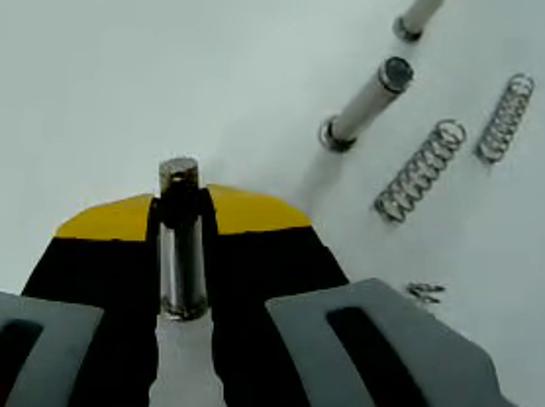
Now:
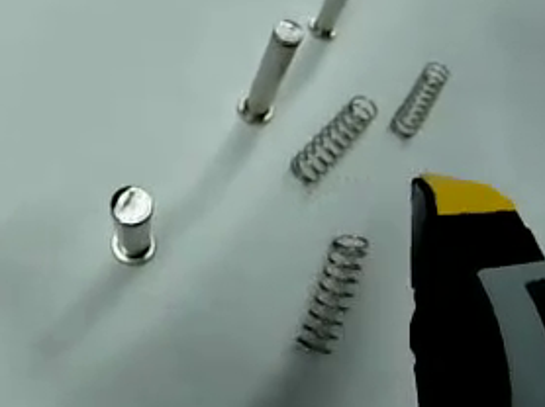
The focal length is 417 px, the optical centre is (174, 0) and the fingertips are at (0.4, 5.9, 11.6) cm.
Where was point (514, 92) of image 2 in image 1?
out of view
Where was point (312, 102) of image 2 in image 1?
[397, 124]
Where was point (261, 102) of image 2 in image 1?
[348, 131]
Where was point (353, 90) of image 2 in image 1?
[441, 111]
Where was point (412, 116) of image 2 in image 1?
[498, 138]
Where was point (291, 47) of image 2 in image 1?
[395, 93]
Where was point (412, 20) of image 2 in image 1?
[497, 17]
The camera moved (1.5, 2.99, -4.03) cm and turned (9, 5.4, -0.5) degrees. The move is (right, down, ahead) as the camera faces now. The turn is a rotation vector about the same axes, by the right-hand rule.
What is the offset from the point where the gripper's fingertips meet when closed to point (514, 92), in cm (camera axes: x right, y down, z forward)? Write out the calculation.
Match in image 1: out of view, so can't triangulate
Depth ≈ 20.8 cm
Right of the camera ≈ 23.2 cm
Down from the camera ≈ 6.3 cm
From the fingertips = (right, down, depth) − fingertips = (23.2, 6.3, 20.8) − (0.4, 5.9, 11.6) = (22.8, 0.4, 9.2) cm
Between the fingers? no
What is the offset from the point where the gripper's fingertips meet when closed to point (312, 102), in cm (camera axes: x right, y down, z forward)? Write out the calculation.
Match in image 1: (397, 124)
Lens distortion: too large to triangulate
Depth ≈ 20.3 cm
Right of the camera ≈ 7.2 cm
Down from the camera ≈ 5.3 cm
From the fingertips = (right, down, depth) − fingertips = (7.2, 5.3, 20.3) − (0.4, 5.9, 11.6) = (6.8, -0.6, 8.7) cm
Between the fingers? no
